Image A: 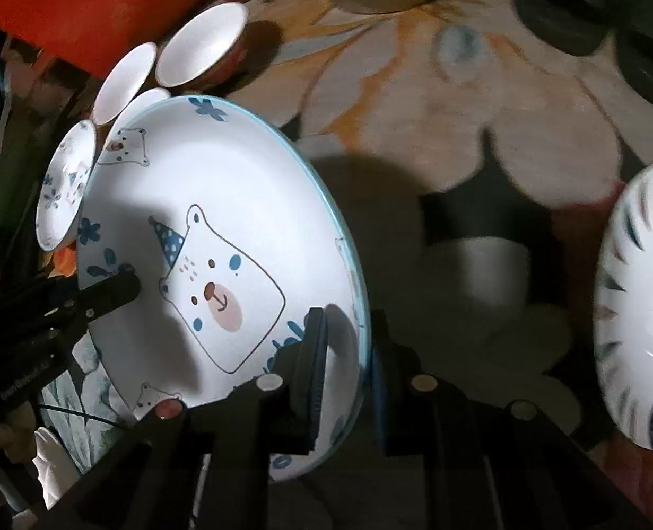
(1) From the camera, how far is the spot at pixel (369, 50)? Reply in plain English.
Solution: Its depth is about 23 centimeters.
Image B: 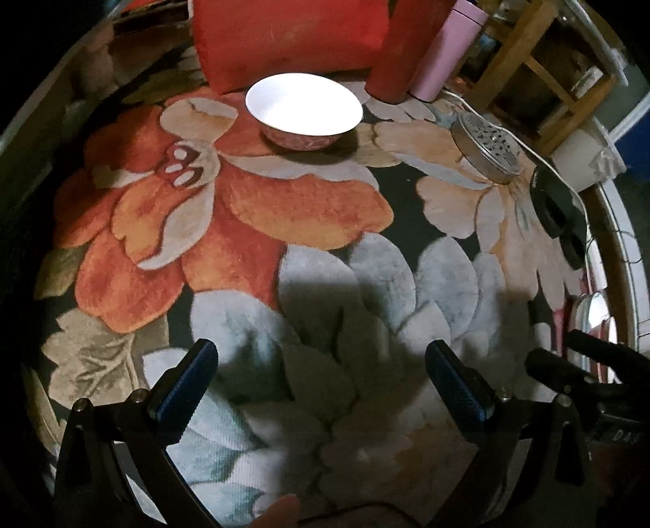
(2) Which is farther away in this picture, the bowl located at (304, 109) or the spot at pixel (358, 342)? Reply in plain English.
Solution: The bowl located at (304, 109) is the more distant one.
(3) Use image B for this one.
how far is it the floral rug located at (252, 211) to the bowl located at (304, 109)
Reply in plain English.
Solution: I get 14 centimeters.
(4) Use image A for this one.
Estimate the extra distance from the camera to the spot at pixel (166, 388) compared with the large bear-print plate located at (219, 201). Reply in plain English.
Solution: Estimated 2 centimeters.
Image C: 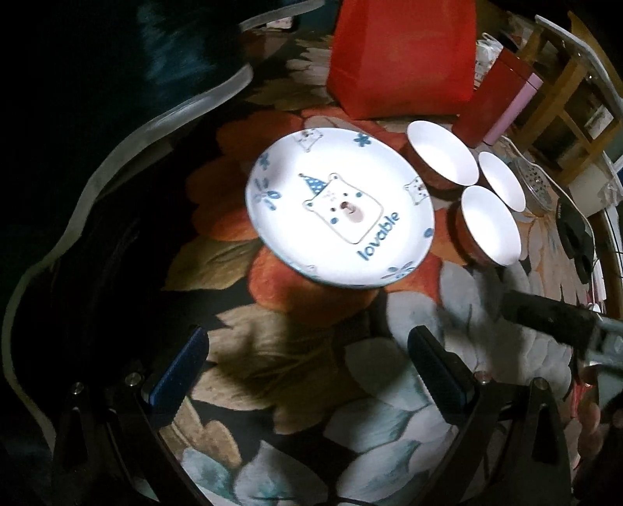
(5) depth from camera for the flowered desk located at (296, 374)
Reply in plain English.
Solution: That's 19 centimeters.
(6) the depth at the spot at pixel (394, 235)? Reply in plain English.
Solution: About 24 centimeters.
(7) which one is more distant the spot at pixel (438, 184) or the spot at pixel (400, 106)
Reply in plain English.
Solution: It would be the spot at pixel (400, 106).
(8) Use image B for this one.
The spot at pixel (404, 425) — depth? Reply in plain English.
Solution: The spot at pixel (404, 425) sits about 17 centimeters away.
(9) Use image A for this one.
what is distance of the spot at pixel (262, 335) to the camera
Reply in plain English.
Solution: About 14 centimeters.
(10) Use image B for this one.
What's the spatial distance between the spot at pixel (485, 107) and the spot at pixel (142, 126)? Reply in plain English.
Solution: I get 61 centimeters.
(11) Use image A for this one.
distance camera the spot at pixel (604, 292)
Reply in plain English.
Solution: The spot at pixel (604, 292) sits about 14 centimeters away.
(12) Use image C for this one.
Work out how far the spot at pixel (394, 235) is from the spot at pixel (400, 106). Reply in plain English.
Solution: Straight line: 23 centimeters.
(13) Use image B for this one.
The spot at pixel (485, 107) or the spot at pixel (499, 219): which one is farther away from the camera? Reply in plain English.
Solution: The spot at pixel (485, 107) is further.
